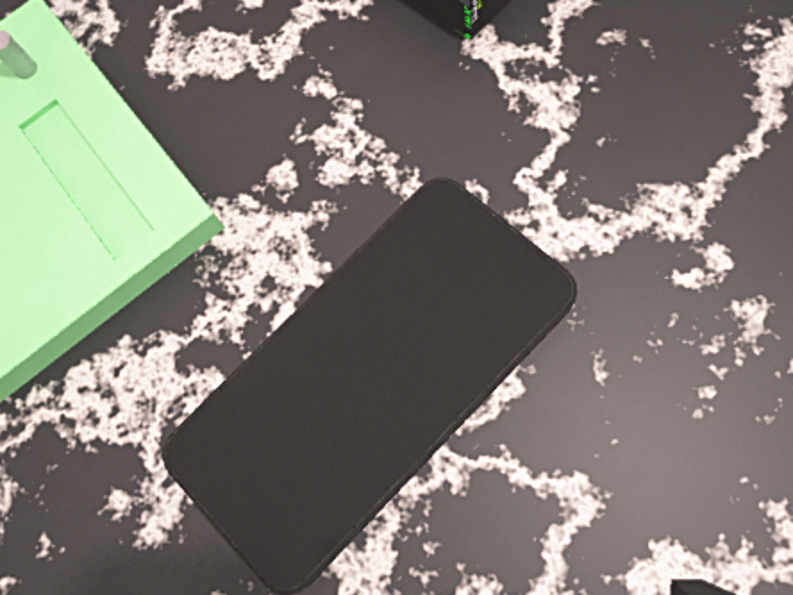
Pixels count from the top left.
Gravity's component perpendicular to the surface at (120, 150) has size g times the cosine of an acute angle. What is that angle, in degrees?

0

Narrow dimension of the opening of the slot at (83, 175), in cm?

1.9

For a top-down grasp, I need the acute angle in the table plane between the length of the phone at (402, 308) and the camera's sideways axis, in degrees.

46

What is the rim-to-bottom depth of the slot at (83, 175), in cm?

0.3

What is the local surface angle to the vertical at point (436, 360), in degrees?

90

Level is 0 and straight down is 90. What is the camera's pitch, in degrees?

71

